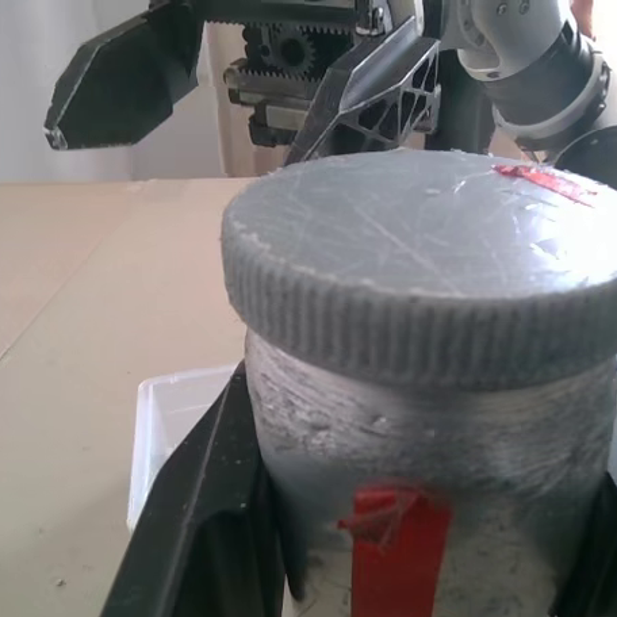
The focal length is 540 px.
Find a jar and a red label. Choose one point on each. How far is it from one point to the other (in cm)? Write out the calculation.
Jar: pixel (455, 432), depth ≈ 5.4 cm
Red label: pixel (394, 548), depth ≈ 5.9 cm
Offset in the image plane ≈ 1.5 cm
Depth offset = 5.9 - 5.4 = 0.5 cm
Straight-line distance = √(offset in the image plane² + depth offset²) = √(1.5² + 0.5²) = 1.6 cm
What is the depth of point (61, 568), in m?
0.22
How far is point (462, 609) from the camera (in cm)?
6.3
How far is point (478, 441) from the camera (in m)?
0.05
